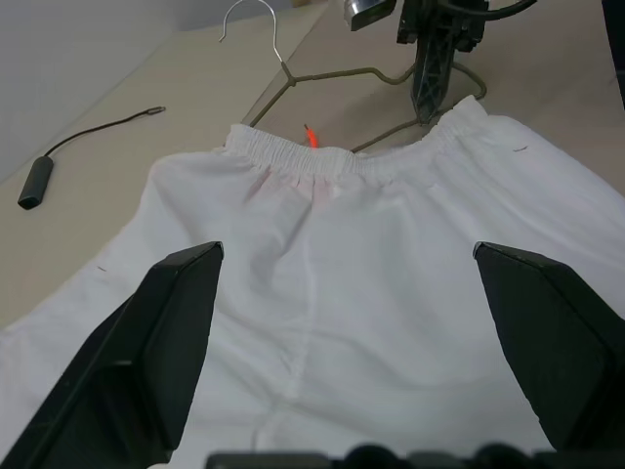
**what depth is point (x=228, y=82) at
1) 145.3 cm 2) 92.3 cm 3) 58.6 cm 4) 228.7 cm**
3) 58.6 cm

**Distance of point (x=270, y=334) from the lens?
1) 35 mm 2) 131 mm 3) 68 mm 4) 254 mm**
4) 254 mm

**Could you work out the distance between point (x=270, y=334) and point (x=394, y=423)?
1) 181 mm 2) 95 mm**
2) 95 mm

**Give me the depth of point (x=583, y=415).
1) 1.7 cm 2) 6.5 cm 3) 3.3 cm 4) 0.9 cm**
2) 6.5 cm

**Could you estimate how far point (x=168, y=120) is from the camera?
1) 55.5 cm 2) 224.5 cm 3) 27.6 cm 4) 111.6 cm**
1) 55.5 cm

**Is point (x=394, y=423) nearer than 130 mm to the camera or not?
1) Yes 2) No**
2) No

